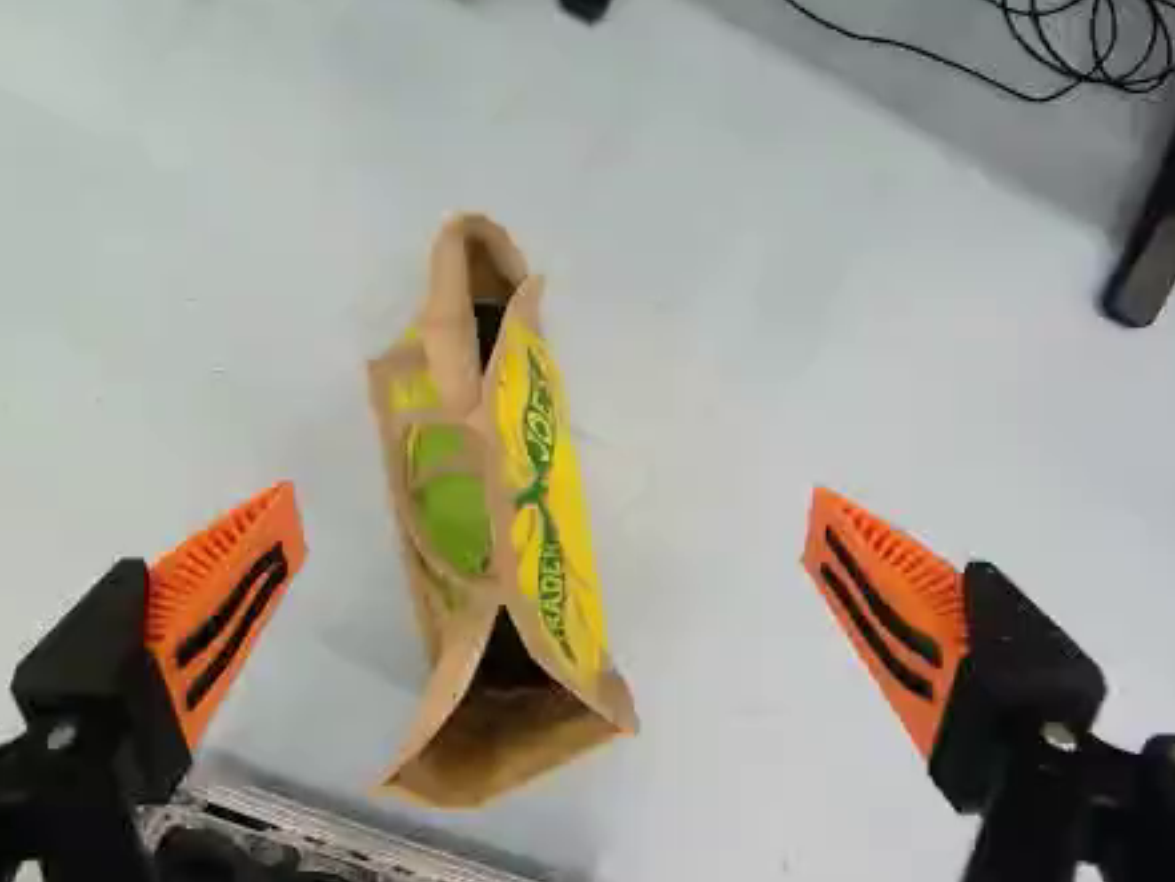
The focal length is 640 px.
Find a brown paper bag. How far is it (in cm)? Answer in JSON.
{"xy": [512, 523], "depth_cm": 53.4}
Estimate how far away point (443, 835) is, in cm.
76.5
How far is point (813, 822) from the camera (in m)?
0.80
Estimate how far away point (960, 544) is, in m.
0.84
